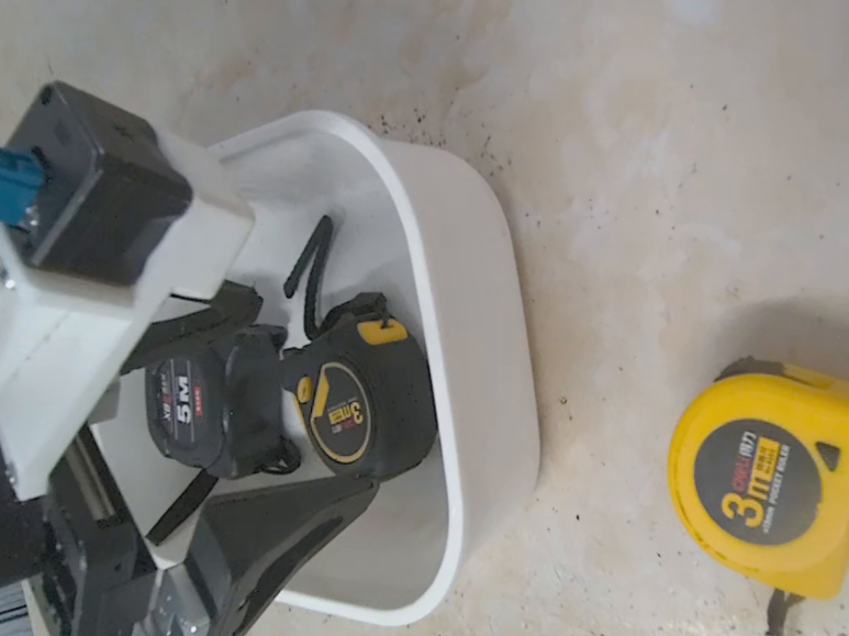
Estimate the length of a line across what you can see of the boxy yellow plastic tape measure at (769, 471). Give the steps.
True size ≈ 5.8 cm
Edge pixels: (739, 571), (800, 369)
Apparent size = sqrt((800 - 739)^2 + (571 - 369)^2) = 211 px
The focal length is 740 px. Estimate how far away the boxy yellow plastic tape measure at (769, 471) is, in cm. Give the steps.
Depth = focal length * true size / apparent size = 740 * 5.8 / 211 = 20.3 cm
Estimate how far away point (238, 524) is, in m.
0.202
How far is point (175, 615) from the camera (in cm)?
20.6
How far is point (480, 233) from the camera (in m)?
0.251
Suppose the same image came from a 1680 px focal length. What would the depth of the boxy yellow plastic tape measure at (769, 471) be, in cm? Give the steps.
Depth = focal length * true size / apparent size = 1680 * 5.8 / 211 = 46.2 cm
